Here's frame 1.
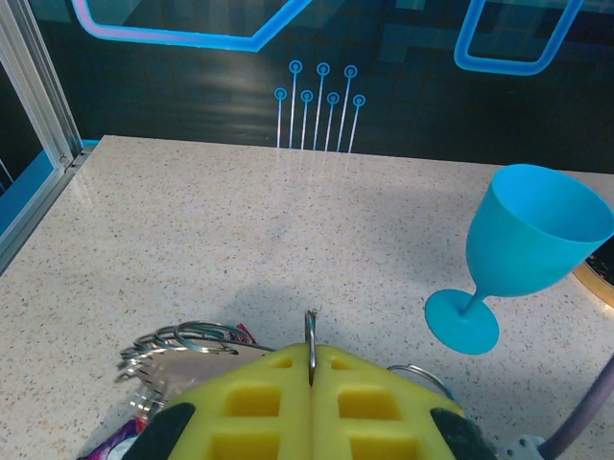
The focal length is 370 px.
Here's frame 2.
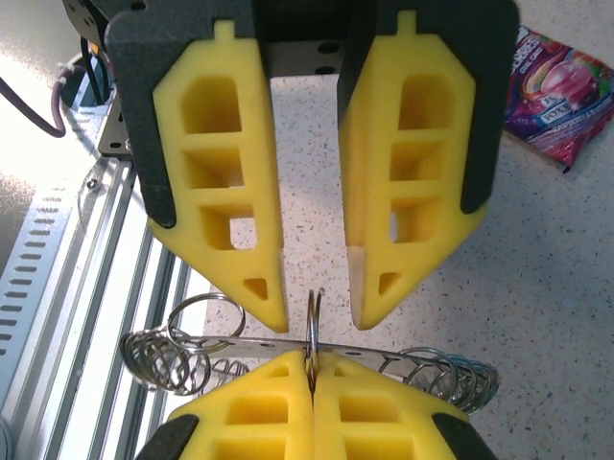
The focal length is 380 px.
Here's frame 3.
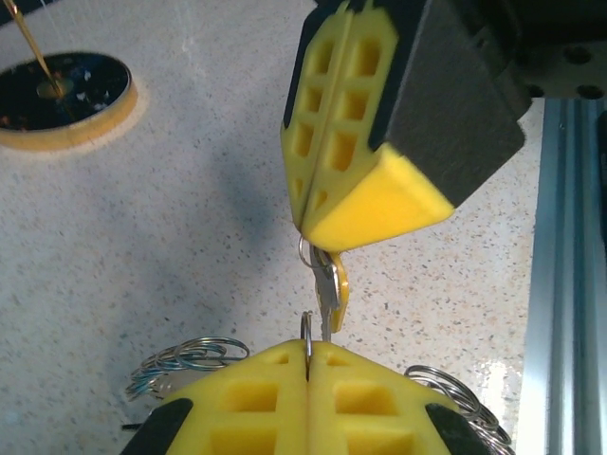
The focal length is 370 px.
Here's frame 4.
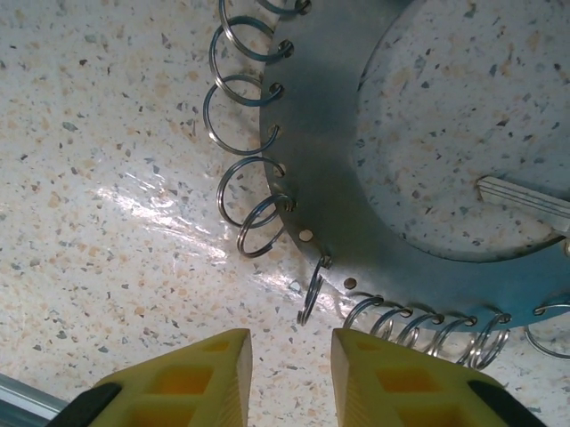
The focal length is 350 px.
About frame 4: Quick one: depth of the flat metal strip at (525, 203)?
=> 10.8 cm
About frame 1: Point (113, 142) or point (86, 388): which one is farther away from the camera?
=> point (113, 142)
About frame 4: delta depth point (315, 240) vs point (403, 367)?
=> 4.4 cm
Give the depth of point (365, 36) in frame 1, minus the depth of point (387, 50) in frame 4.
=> 37.1 cm
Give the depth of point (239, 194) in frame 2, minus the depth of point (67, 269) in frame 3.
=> -20.5 cm
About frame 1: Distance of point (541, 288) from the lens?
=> 28.0 cm
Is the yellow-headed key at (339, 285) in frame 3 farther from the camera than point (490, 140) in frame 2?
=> yep
